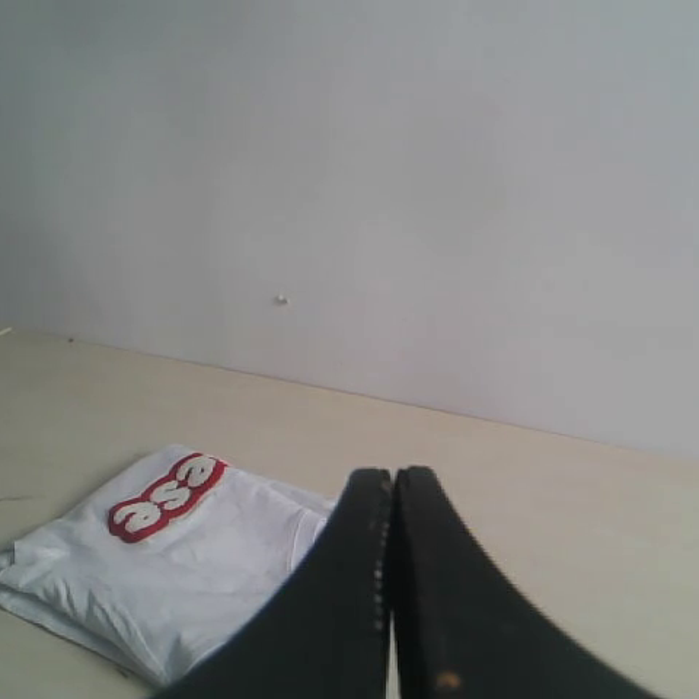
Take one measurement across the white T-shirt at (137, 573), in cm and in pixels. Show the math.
Physical size ~ 21.1 cm
Edges: (99, 651), (198, 453)
Size in pixels = sqrt((198 - 99)**2 + (651 - 453)**2) = 221 px
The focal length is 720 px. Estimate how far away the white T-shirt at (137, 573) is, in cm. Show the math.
Distance = focal length * physical size / size in pixels = 720 * 21.1 / 221 = 68.7 cm
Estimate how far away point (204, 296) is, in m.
0.935
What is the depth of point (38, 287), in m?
1.032
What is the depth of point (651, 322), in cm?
74.3
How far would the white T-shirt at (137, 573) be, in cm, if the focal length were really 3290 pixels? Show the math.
Distance = focal length * physical size / size in pixels = 3290 * 21.1 / 221 = 314.1 cm
